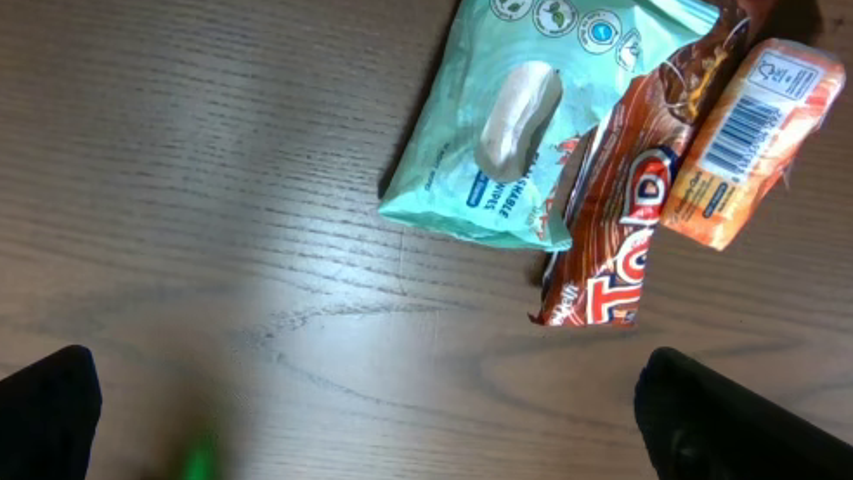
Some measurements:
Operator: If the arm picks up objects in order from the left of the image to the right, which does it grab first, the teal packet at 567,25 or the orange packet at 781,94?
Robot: The teal packet
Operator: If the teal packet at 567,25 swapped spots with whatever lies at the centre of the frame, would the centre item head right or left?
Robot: Right
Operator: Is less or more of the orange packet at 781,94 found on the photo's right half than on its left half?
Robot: More
